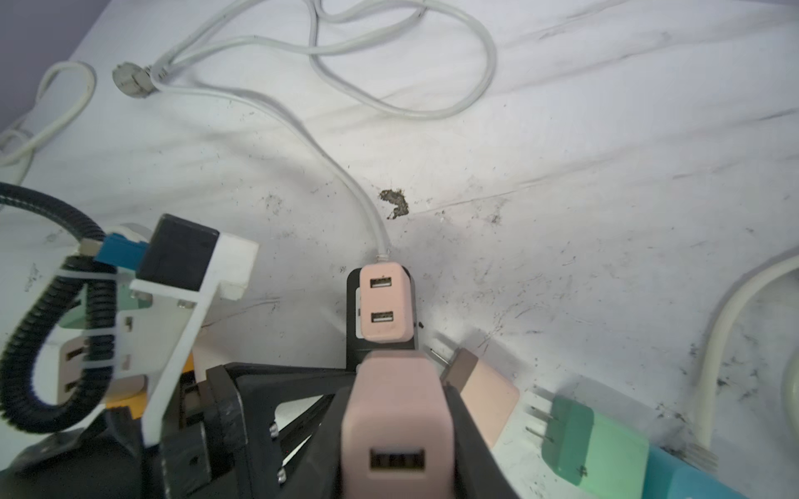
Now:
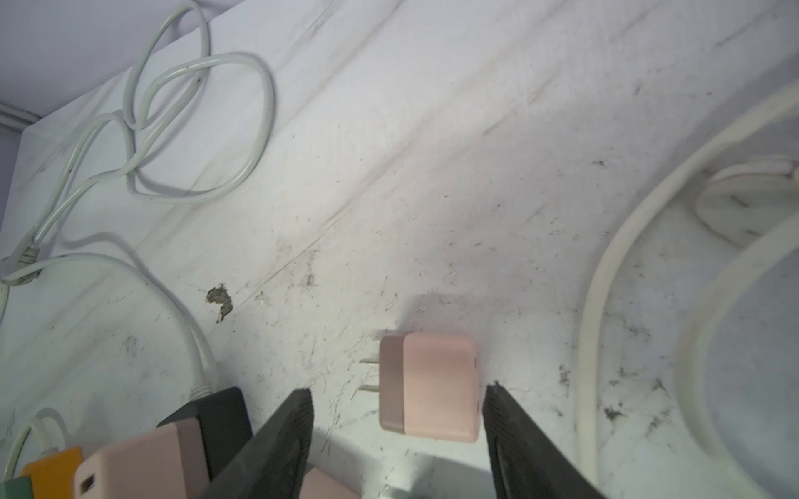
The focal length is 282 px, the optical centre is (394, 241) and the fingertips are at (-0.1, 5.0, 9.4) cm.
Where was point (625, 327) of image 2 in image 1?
[742, 333]
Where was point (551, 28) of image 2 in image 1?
[739, 131]
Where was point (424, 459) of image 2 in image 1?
[572, 375]
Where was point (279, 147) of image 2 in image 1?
[488, 108]
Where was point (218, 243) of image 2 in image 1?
[403, 156]
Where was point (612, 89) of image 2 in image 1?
[770, 190]
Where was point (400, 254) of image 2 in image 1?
[584, 231]
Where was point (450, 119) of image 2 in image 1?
[649, 156]
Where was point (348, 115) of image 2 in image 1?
[562, 114]
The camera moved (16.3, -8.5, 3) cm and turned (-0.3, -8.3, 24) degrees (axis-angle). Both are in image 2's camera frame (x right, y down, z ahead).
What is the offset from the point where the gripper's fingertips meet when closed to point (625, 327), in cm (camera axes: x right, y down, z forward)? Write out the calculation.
Same point in image 1: (742, 333)
Lens distortion: small
Corrected for the turn = (742, 333) rotated by (0.3, 8.3, -24) degrees = (878, 158)
Shift in x = 878 - 625 = 253 px
Pixels from centre = 878 - 394 = 484 px
Depth = (focal length * move right - pixels from centre * move ahead) / shift = (282 * 16.3 - 484 * 3) / 253 = (4596.6 - 1452) / 253 = 3144.6 / 253 = 12.4 cm
Right of the camera ~ 10.2 cm
Down from the camera ~ 3.6 cm
Offset = (right, down, depth) - fingertips = (10.2, 3.6, 12.4) - (-0.1, 5.0, 9.4) = (10.3, -1.4, 3.0) cm
Between the fingers? no
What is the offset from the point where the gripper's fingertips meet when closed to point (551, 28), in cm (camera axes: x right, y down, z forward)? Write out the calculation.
Same point in image 1: (739, 131)
Lens distortion: small
Corrected for the turn = (739, 131) rotated by (0.3, 8.3, -24) degrees = (765, -62)
Shift in x = 765 - 551 = 214 px
Pixels from centre = 765 - 394 = 371 px
Depth = (focal length * move right - pixels from centre * move ahead) / shift = (282 * 16.3 - 371 * 3) / 214 = (4596.6 - 1113) / 214 = 3483.6 / 214 = 16.3 cm
Right of the camera ~ 9.1 cm
Down from the camera ~ -11.6 cm
Offset = (right, down, depth) - fingertips = (9.1, -11.6, 16.3) - (-0.1, 5.0, 9.4) = (9.2, -16.6, 6.9) cm
Between the fingers? no
